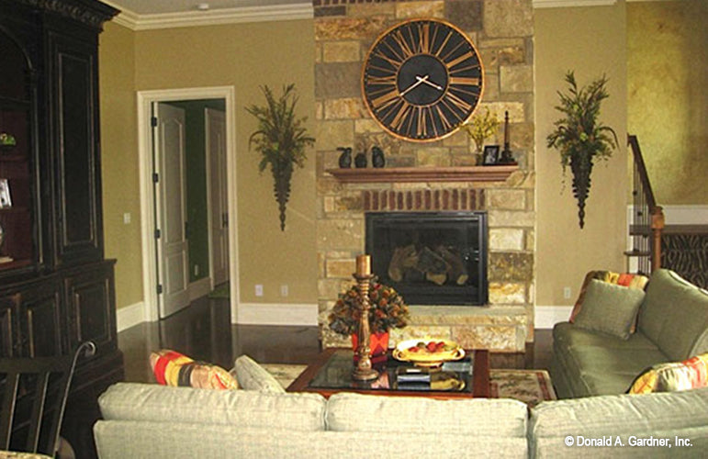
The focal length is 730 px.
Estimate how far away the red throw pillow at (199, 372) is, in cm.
254.3
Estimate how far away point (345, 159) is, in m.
6.168
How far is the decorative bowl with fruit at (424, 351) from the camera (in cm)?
399.2
